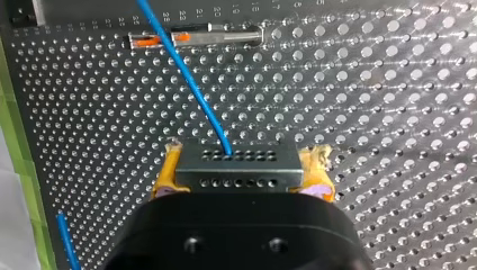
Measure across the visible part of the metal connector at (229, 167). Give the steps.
Actual size: about 4.3 cm
Endpoints: (176, 167), (300, 167)
Apparent size = 300 - 176 = 124 px
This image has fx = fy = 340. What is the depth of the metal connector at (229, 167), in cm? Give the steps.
Depth = focal length * actual size / apparent size = 340 * 4.3 / 124 = 11.8 cm
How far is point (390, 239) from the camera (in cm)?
33.5
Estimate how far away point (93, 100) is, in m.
0.434
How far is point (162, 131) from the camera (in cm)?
40.6
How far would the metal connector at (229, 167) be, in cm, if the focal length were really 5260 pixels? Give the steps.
Depth = focal length * actual size / apparent size = 5260 * 4.3 / 124 = 182.4 cm
